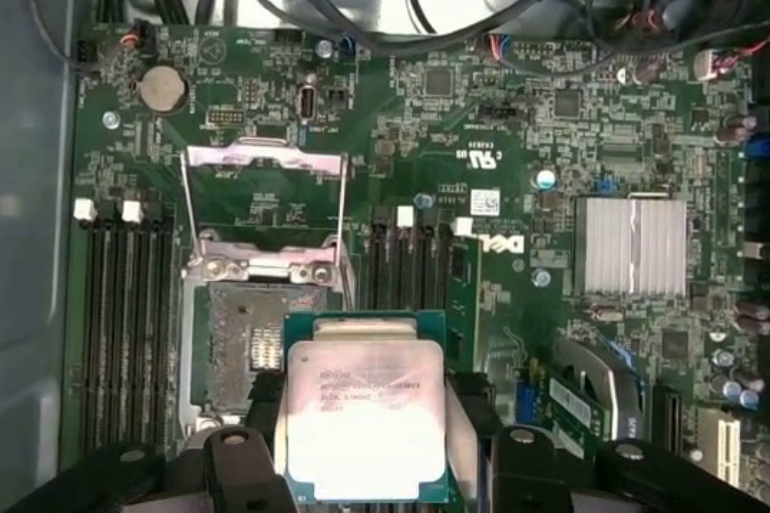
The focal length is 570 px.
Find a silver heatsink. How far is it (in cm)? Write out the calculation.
Location: (630, 237)
Edge pixels: (578, 245), (685, 248)
Span in the image = √((685 − 578)² + (248 − 245)²) = 107 px
True span ≈ 4.6 cm
Distance from the camera = focal length × true span ÷ span in the image = 570 × 4.6 ÷ 107 = 24.5 cm
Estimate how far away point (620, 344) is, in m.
0.251
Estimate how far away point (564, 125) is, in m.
0.255
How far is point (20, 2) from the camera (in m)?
0.211
